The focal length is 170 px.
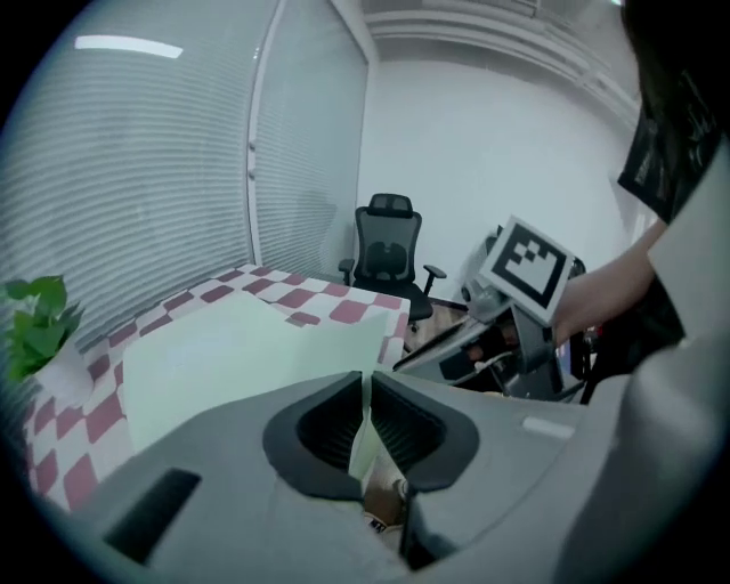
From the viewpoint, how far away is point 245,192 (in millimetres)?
508

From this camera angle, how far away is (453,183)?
1.334 metres

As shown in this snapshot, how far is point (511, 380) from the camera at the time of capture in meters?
0.117

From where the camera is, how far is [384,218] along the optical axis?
1322 millimetres

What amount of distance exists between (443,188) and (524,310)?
169.5 centimetres

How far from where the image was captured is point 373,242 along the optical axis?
1.360 metres

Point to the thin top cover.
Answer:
(368, 395)

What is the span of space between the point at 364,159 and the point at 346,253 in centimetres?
92.8

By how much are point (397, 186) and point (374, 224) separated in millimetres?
500

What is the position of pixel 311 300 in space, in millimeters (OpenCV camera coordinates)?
(-128, 27, 396)

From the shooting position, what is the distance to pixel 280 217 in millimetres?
712

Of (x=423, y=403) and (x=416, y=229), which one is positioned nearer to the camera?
(x=423, y=403)

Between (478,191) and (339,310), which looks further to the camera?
(478,191)

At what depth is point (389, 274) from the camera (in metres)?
1.410

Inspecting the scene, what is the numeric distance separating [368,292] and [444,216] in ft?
4.706

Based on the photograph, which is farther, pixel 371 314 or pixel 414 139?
pixel 414 139

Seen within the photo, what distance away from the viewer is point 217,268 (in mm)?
487

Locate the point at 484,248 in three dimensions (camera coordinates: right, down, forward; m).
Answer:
(1.171, -0.407, 1.486)
